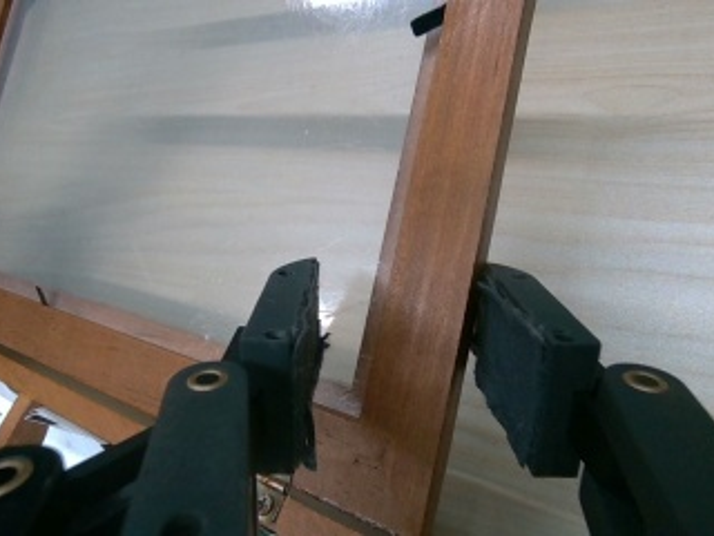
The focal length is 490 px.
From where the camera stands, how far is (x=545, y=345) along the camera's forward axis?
0.072 m

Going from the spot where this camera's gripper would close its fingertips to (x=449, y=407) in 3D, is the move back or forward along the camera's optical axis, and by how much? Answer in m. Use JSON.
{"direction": "back", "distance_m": 0.026}

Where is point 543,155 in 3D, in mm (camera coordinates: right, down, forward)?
(68, -41, 177)

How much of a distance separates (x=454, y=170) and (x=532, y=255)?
0.262ft

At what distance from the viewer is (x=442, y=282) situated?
9.0 centimetres

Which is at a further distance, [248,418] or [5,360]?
[5,360]

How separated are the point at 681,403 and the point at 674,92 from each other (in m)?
0.147

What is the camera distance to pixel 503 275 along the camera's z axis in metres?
0.090

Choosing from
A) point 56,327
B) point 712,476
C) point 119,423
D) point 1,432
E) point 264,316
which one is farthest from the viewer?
point 56,327

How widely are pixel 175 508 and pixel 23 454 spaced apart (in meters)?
0.023

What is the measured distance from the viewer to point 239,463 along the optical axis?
55mm

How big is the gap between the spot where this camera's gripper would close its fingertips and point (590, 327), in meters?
0.070

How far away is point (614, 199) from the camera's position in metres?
0.159

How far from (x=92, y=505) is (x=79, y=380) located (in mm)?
94

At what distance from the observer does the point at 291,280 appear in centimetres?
9.8

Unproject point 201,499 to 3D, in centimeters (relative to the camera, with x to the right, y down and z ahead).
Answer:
(-1.6, 2.4, 4.9)

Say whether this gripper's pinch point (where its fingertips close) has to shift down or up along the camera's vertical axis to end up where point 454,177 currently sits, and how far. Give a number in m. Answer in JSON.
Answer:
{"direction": "up", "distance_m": 0.024}

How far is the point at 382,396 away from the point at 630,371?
0.133 feet

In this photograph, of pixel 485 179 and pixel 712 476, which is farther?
pixel 485 179

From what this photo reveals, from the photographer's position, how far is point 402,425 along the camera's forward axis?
0.086 m

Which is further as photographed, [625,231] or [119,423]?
[625,231]

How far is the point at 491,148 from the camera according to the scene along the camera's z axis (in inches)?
3.63

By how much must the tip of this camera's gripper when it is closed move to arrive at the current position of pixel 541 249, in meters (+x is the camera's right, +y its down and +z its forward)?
(0.053, -0.013, 0.049)

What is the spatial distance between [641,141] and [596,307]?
0.063 meters

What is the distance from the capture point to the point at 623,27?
0.189 metres

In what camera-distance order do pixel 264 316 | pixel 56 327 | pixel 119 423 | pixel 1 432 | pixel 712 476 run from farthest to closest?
pixel 56 327, pixel 1 432, pixel 119 423, pixel 264 316, pixel 712 476

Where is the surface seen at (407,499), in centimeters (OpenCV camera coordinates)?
(0.8, 3.9, 8.1)
